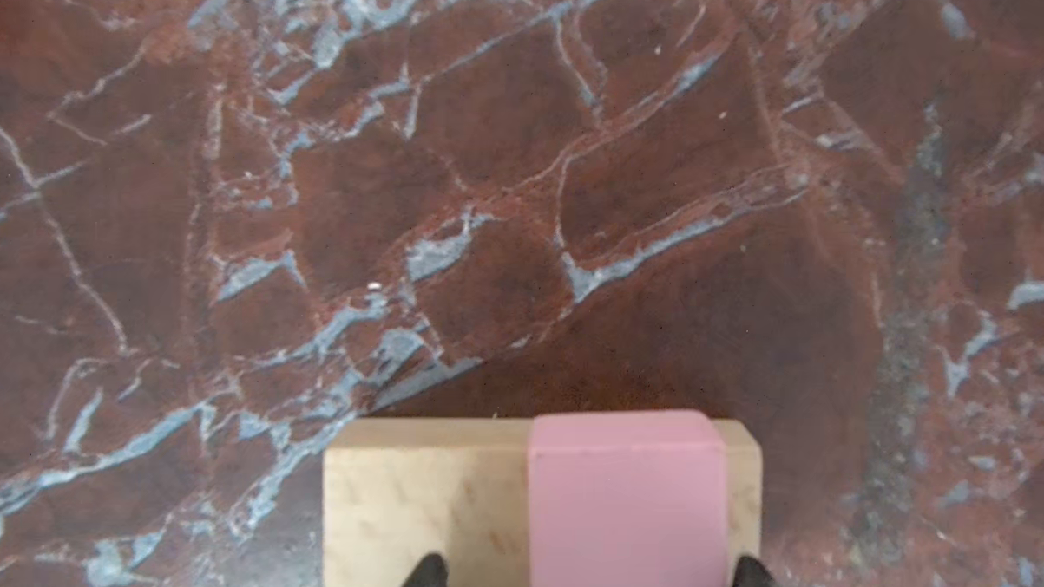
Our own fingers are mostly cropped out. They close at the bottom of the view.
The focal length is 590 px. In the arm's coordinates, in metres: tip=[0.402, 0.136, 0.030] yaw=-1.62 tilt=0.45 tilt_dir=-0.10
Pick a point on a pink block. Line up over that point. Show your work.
Pink block: at (629, 556)
Where the gripper would land: (576, 583)
Offset right in the picture ≈ 0.008 m
Offset up in the picture ≈ 0.007 m
Picture right, in the arm's axes = (cos(yaw), sin(yaw)) = (cos(-1.62), sin(-1.62)) = (-0.049, -0.999)
Picture up, in the arm's axes = (-sin(yaw), cos(yaw)) = (0.999, -0.049)
Move = offset right × picture right + offset up × picture up = 0.008 × (-0.049, -0.999) + 0.007 × (0.999, -0.049) = (0.007, -0.008) m
Goal = tip + move = (0.402, 0.136) + (0.007, -0.008) = (0.409, 0.128) m
Distance to move = √(0.007² + (-0.008)²) = 0.011 m
Lined up already (within 0.02 m)? 0.011 < 0.02, so yes
